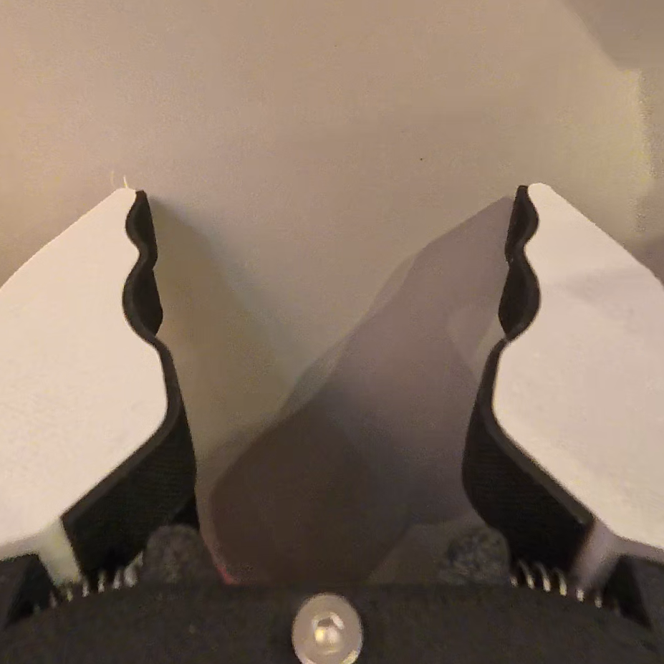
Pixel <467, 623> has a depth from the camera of 55 mm.
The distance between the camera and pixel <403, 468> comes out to 141 mm.
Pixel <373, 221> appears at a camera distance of 140 mm.
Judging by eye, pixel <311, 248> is 140 mm from the camera.
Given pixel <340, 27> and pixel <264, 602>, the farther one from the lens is pixel <340, 27>.
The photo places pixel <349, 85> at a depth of 139 mm.
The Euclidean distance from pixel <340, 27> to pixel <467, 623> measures 134 mm.
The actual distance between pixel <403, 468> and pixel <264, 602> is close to 88 mm.
